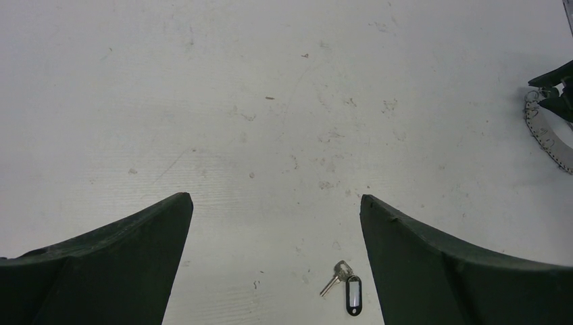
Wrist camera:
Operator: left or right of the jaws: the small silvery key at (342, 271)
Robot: right
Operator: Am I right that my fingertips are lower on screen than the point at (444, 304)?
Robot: no
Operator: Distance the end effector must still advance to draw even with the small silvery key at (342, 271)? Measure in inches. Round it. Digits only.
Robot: 2
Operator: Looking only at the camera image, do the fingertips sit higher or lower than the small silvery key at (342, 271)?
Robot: higher
